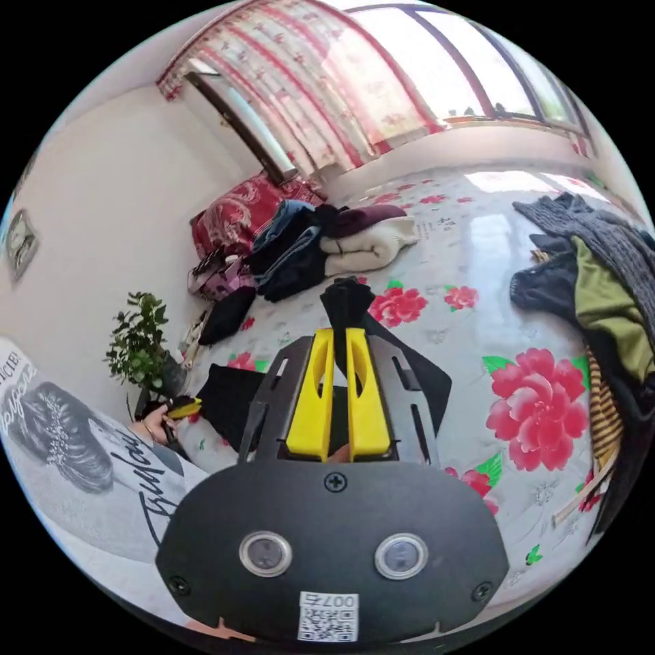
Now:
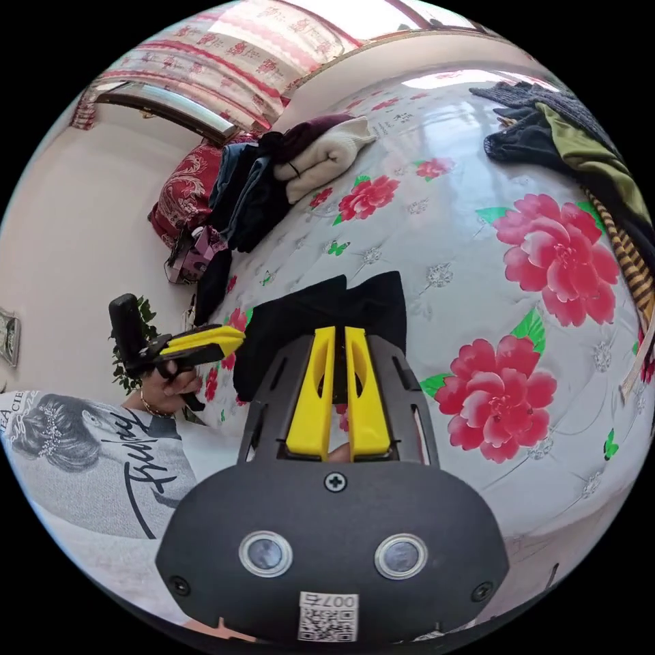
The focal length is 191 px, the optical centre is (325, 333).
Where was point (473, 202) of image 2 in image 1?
[483, 347]
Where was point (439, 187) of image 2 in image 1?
[459, 321]
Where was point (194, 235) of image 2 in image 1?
[227, 260]
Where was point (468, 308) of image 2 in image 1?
[448, 442]
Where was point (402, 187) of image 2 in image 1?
[429, 309]
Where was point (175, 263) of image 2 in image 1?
[200, 276]
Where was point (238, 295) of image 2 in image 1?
[252, 339]
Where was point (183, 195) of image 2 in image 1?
[230, 220]
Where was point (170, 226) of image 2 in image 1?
[207, 240]
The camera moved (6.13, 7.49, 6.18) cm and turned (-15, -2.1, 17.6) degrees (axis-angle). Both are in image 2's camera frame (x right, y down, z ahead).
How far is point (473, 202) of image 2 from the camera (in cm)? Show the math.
Same point in image 1: (483, 347)
Lens distortion: too large to triangulate
Depth ≈ 22.3 cm
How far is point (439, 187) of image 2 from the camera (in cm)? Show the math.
Same point in image 1: (459, 321)
Lens distortion: too large to triangulate
Depth ≈ 27.2 cm
